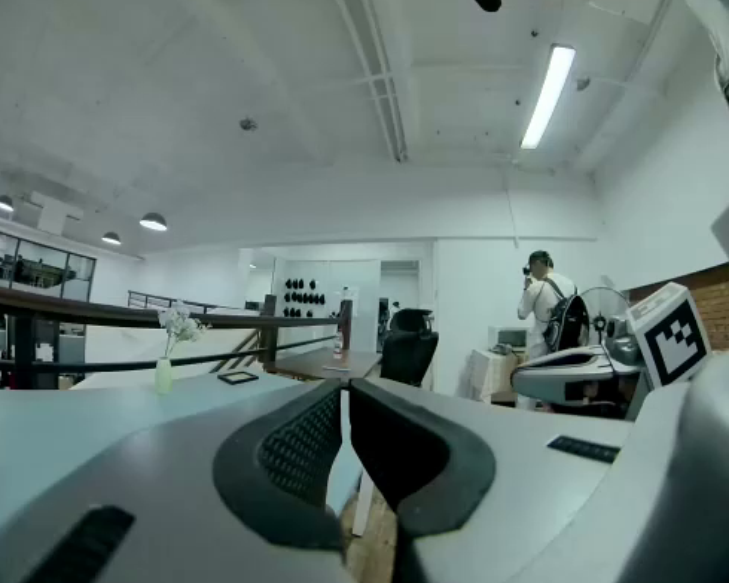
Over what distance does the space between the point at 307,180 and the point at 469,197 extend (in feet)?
8.406

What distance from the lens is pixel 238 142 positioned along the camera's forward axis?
2619 millimetres

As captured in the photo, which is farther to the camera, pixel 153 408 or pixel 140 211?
pixel 140 211

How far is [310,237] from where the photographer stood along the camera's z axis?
129.66 inches

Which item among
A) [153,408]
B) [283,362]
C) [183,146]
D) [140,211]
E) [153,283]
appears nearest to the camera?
[153,408]

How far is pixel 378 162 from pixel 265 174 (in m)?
2.096

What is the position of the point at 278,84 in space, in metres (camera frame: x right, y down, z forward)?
(-0.922, -2.345, 1.807)

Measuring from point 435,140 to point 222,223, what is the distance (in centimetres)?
392.3

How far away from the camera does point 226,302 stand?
148.98 inches

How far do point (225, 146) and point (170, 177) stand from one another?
1.548 metres

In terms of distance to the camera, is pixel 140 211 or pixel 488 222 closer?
pixel 488 222

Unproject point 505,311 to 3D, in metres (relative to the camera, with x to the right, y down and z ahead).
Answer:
(1.746, 0.273, 2.607)

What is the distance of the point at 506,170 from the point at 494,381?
9.166 ft

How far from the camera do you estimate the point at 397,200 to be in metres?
3.048

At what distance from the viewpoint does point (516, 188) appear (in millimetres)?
2644

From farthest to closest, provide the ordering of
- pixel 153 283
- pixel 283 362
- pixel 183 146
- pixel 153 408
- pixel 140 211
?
pixel 153 283 > pixel 140 211 > pixel 183 146 > pixel 283 362 > pixel 153 408

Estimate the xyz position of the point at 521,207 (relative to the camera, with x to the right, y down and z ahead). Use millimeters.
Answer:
(2130, -1073, 2601)

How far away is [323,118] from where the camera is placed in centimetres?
244.9

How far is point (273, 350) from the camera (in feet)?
4.994

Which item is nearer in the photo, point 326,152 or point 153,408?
point 153,408

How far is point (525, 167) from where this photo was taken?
102.89 inches

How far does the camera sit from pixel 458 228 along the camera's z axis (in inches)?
109.98

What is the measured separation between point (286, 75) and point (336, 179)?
1742 millimetres
